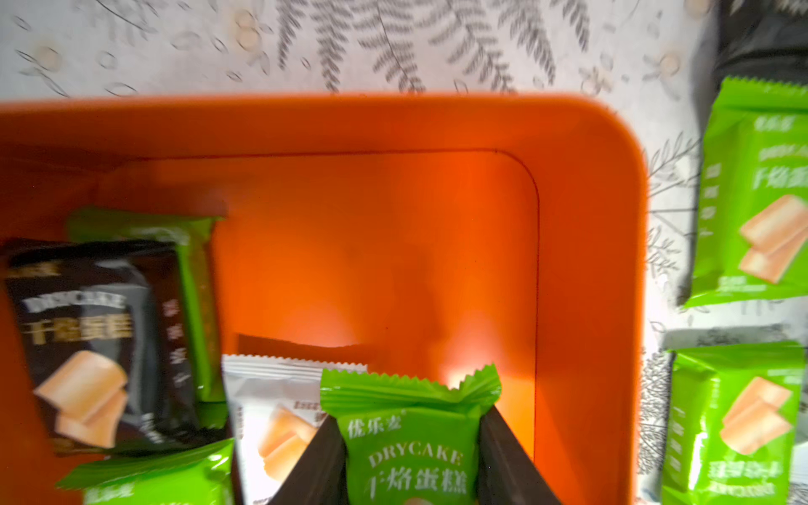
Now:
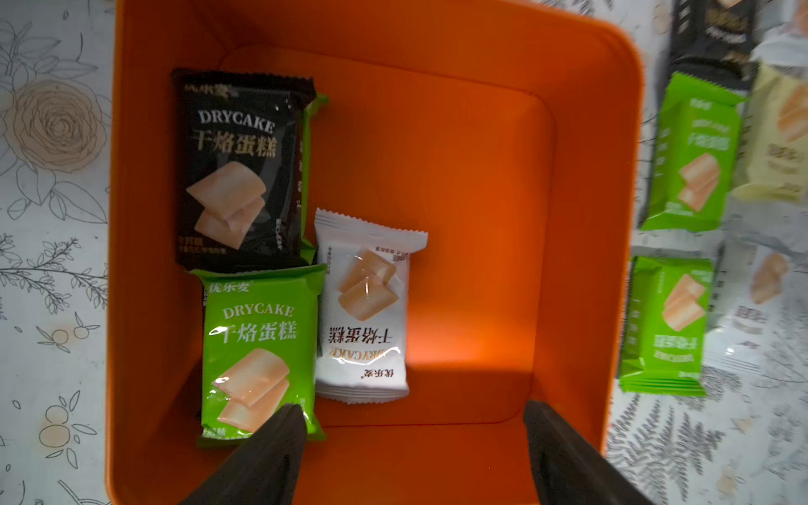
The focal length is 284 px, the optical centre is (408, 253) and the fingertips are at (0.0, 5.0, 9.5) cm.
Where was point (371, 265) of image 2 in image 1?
[291, 425]
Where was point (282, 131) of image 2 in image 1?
[137, 300]
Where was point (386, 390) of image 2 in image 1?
out of view
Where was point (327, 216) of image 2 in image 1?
[238, 362]
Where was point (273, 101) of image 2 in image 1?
[115, 269]
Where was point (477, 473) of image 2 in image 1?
out of view
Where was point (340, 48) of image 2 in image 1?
[229, 149]
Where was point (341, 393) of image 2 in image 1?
out of view
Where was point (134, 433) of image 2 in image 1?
out of view
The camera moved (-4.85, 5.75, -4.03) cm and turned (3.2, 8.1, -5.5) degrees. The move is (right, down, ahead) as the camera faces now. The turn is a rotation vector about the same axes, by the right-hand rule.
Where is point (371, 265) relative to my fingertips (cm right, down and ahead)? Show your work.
Match in image 1: (291, 425)
Lens distortion: small
Without the rotation = (291, 425) rotated by (-3.2, -8.1, 5.5) degrees = (216, 447)
Parallax in y = 447 - 265 = 182 px
Pixels from centre = 447 - 253 = 194 px
Depth = (focal length · move down - pixels from centre · move ahead) / parallax = (284 · 5.75 - 194 · (-4.03)) / 182 = (1633 - (-781.82)) / 182 = 2414.82 / 182 = 13.3 cm
Right of the camera = (x - centre x) · depth / focal length = (371 - 408) · 13.3 / 284 = -1.7 cm
Down from the camera = (y - centre y) · depth / focal length = (265 - 253) · 13.3 / 284 = 0.6 cm
Offset = (right, down, depth) - fingertips = (-1.7, 0.6, 13.3) - (0.0, 5.0, 9.5) = (-1.7, -4.4, 3.8) cm
Is that point where the fingertips would close? no
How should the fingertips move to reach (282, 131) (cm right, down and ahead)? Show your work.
Match in image 1: (137, 300)
Lens distortion: small
Without the rotation = (137, 300) rotated by (-3.2, -8.1, 5.5) degrees = (39, 293)
Parallax in x = 39 - 282 = -243 px
Pixels from centre = 39 - 408 = -369 px
Depth = (focal length · move right - pixels from centre · move ahead) / parallax = (284 · (-4.85) - (-369) · (-4.03)) / (-243) = (-1377.4 - 1487.07) / (-243) = -2864.47 / (-243) = 11.8 cm
Right of the camera ≈ -5.2 cm
Down from the camera ≈ -4.8 cm
Offset = (right, down, depth) - fingertips = (-5.2, -4.8, 11.8) - (0.0, 5.0, 9.5) = (-5.2, -9.8, 2.3) cm
Is that point where the fingertips would close? no
